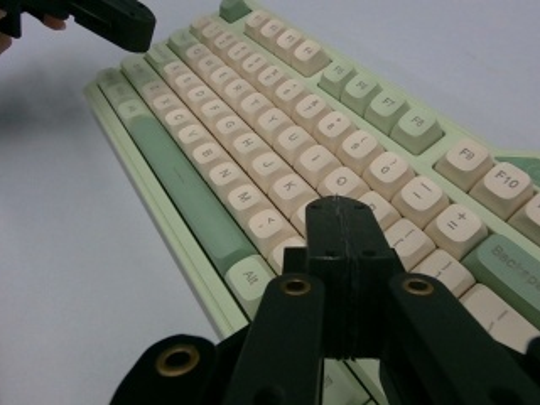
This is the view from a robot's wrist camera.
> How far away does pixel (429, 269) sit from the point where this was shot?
It's 12.8 cm away.
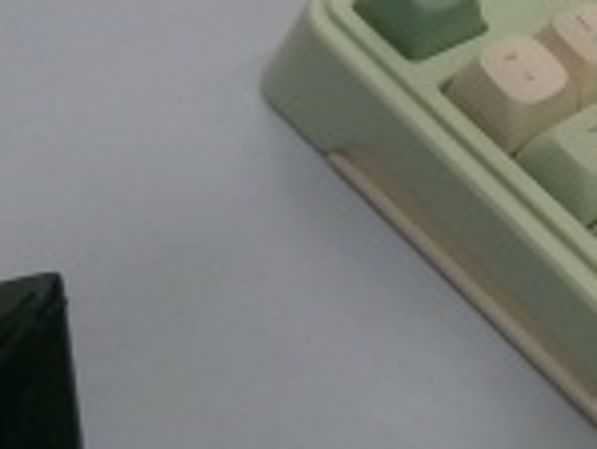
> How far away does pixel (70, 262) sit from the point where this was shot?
It's 16.9 cm away.
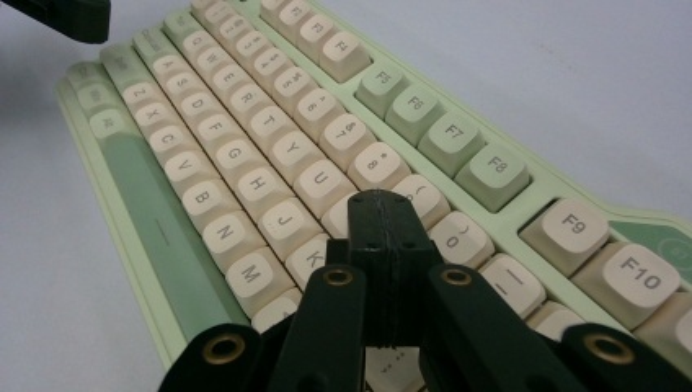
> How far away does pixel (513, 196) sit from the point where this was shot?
It's 11.7 cm away.
